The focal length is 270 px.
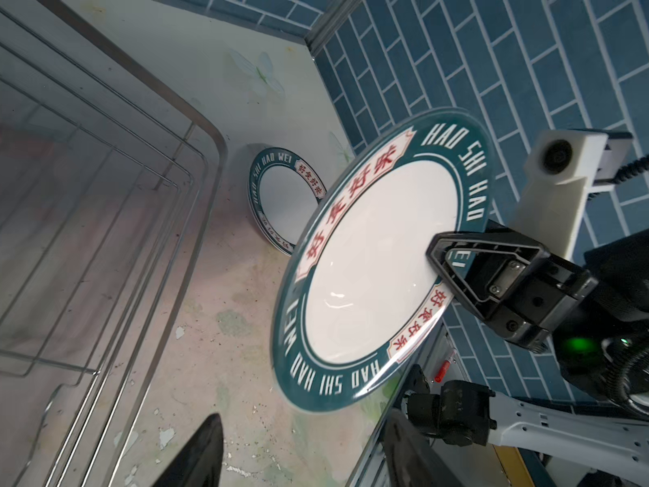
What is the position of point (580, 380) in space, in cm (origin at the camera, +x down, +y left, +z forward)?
(11.1, -21.9, 24.5)

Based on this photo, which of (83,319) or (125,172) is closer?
(83,319)

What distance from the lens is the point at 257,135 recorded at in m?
0.464

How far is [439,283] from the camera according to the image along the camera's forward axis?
20.4 cm

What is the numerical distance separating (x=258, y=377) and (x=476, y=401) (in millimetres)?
353

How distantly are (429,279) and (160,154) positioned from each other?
1.086 feet

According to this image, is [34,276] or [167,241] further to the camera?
[167,241]

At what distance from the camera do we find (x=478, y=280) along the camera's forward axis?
0.204m

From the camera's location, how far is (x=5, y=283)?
0.654 feet

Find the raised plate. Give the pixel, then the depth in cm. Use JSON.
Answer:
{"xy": [379, 261], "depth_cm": 16.0}

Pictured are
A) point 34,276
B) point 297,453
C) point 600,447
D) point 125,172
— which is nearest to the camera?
point 34,276

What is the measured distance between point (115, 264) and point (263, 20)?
55.3cm

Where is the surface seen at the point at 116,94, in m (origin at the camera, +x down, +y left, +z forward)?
(-0.158, 0.237, 0.306)

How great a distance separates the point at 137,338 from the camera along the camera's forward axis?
9.93 inches

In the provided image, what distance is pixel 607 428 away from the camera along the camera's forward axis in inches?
15.12

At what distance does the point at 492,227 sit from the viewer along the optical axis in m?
0.209

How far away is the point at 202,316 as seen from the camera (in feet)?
1.002

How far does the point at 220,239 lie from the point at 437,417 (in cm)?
45.3
